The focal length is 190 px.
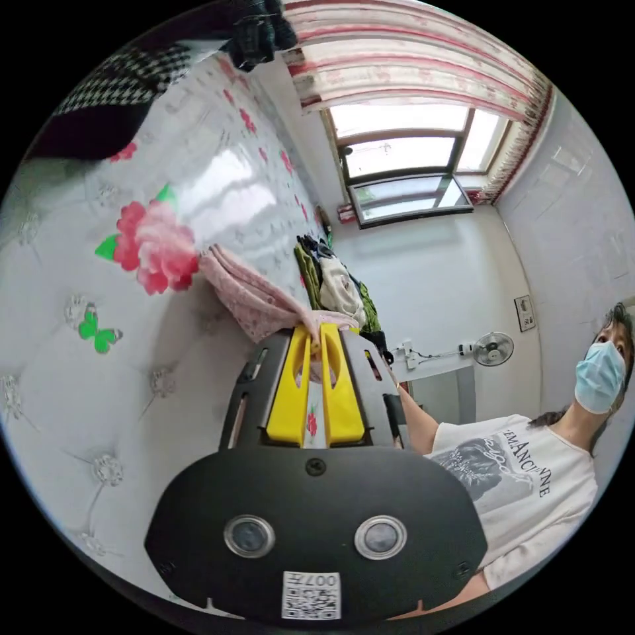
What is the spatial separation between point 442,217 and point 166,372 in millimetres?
3091

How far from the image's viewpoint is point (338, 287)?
980 millimetres

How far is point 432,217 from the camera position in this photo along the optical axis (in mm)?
2085

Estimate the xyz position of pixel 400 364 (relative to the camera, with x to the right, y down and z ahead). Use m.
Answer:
(1.024, 0.532, 2.175)

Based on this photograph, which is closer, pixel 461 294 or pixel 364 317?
pixel 364 317

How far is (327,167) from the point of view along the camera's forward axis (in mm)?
1520

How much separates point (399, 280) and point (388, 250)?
43.2 centimetres

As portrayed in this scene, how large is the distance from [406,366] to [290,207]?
212.6 cm

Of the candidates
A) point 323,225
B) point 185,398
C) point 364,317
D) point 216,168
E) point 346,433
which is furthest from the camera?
point 323,225

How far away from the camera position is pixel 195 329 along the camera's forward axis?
0.252 meters

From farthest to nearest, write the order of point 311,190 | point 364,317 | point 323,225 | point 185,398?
point 323,225 > point 311,190 > point 364,317 > point 185,398

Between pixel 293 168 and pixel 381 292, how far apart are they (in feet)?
5.677

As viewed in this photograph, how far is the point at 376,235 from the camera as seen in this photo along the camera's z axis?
7.662ft

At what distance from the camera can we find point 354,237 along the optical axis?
7.959 ft

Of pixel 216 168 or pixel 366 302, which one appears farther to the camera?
pixel 366 302

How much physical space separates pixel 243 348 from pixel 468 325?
2611mm

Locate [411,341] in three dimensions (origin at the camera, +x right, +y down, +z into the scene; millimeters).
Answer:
(1154, 241, 2162)

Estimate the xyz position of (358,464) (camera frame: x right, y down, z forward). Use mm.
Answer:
(12, 44, 47)

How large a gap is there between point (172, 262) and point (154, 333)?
4.41 inches

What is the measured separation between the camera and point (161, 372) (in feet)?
0.585

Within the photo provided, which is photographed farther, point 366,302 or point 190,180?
point 366,302

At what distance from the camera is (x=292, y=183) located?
3.649 ft

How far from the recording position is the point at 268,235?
1.928 feet
